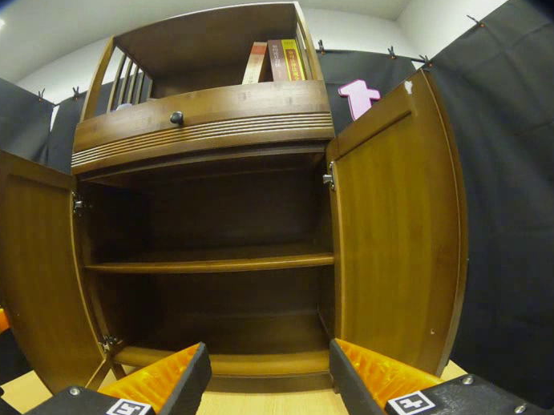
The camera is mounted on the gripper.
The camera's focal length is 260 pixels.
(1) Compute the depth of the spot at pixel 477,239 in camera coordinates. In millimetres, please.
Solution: ~793 mm.
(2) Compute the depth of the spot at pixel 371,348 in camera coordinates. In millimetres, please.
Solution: ~294 mm.
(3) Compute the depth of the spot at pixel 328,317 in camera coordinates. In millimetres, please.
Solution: ~598 mm.
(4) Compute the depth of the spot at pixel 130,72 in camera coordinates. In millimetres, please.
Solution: ~670 mm.
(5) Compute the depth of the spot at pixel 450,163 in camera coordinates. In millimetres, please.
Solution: ~164 mm.
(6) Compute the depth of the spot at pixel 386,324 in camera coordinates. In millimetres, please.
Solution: ~265 mm.
